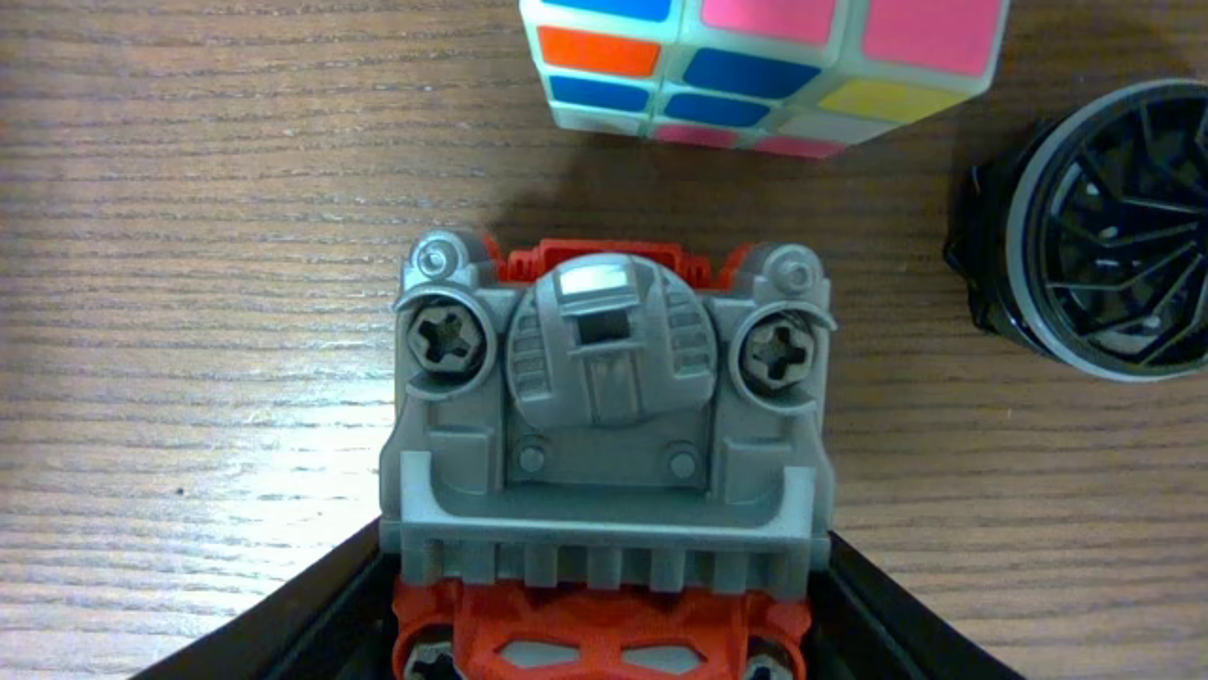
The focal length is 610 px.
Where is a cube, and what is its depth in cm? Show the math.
Pixel: (774, 76)
Edge pixels: (542, 79), (991, 79)
Span in pixels = 991 - 542 = 449 px
True span ≈ 5.8 cm
Distance = focal length × true span / span in pixels = 610 × 5.8 / 449 = 7.9 cm
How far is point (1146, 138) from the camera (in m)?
0.103
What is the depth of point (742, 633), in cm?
7.5
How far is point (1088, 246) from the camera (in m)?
0.105
